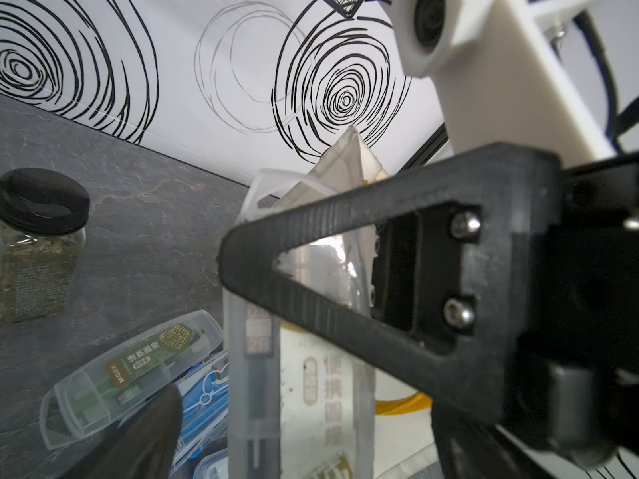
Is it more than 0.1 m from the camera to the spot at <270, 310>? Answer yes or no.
No

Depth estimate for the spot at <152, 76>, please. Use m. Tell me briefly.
Around 0.40 m.

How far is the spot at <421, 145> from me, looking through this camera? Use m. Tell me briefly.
Approximately 0.77 m.

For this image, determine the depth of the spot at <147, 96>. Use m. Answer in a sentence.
I'd estimate 0.41 m.

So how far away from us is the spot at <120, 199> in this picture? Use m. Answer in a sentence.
I'd estimate 0.32 m.

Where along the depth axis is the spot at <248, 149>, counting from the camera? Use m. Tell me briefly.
Roughly 0.55 m.

